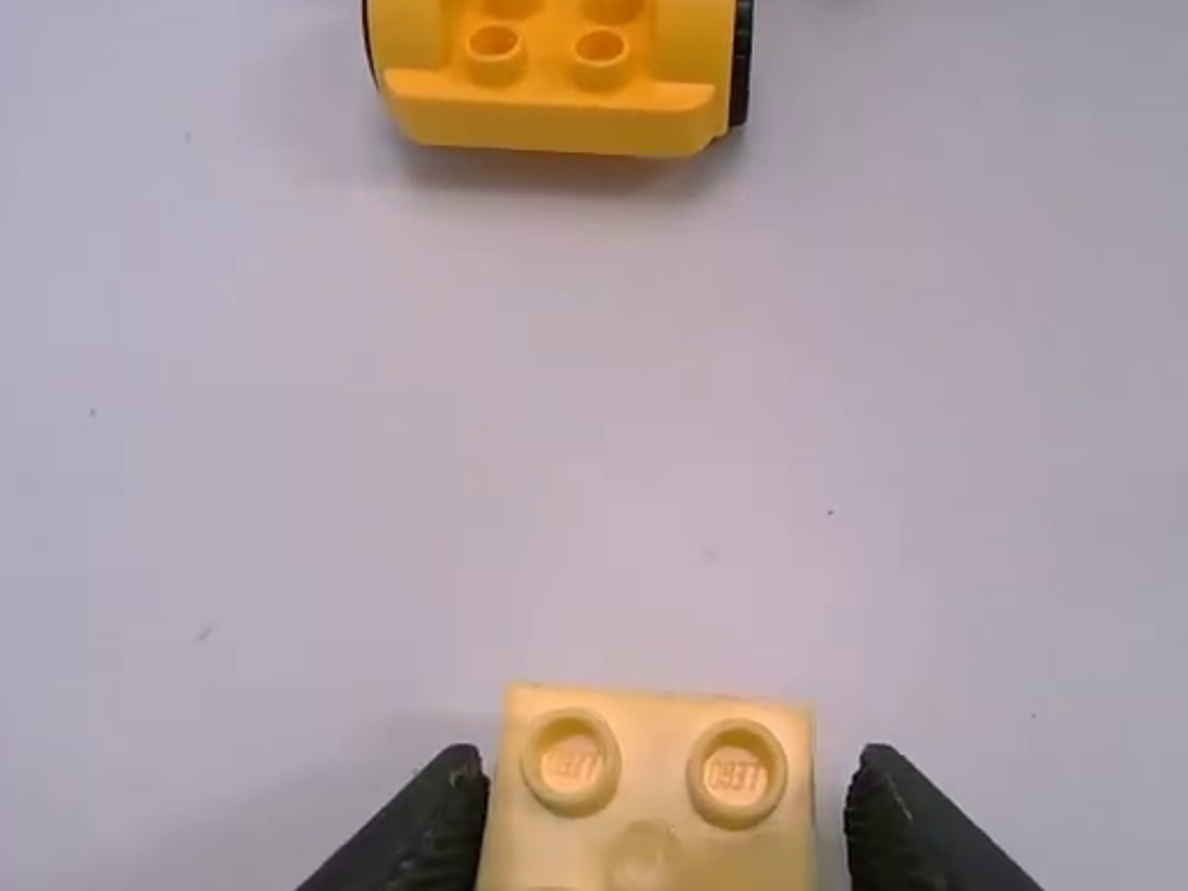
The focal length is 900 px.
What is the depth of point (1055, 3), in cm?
17.6
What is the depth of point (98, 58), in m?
0.17
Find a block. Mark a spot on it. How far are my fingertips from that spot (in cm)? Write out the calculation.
Where the fingertips would meet: at (665, 795), depth: about 9.5 cm
Block: at (649, 845), depth: about 8.5 cm
Forward = object depth - fingertip depth = 8.5 - 9.5 = -1.0 cm
Right of the fingertips: about -0.2 cm
Down from the fingertips: about 0.1 cm
Distance = sqrt(forward^2 + right^2 + down^2) = sqrt((-1.0)^2 + (-0.2)^2 + 0.1^2) = 1.0 cm
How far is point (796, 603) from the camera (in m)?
0.12
